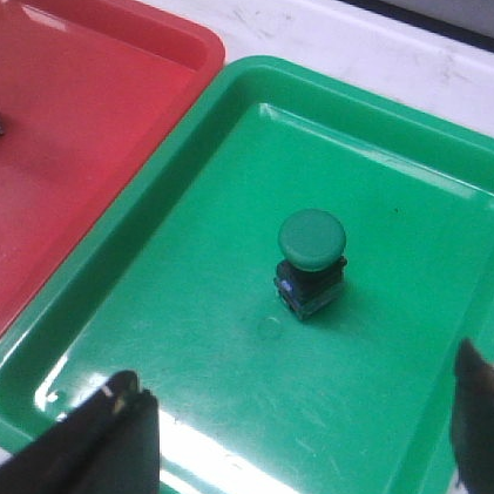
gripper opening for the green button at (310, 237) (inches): 1.4
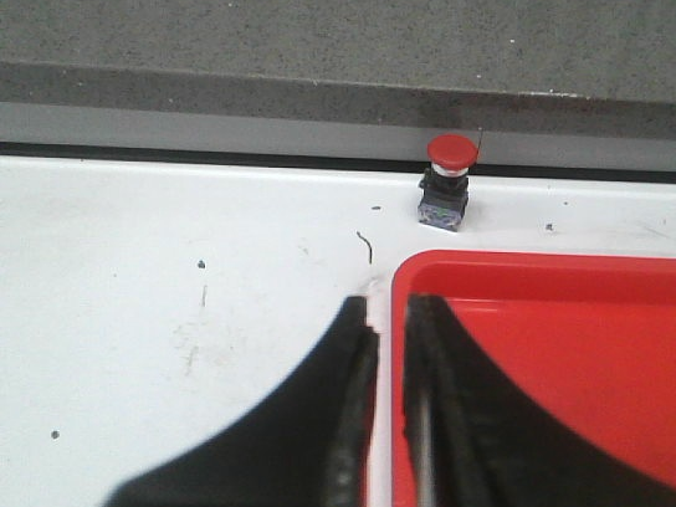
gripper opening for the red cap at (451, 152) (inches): 1.5
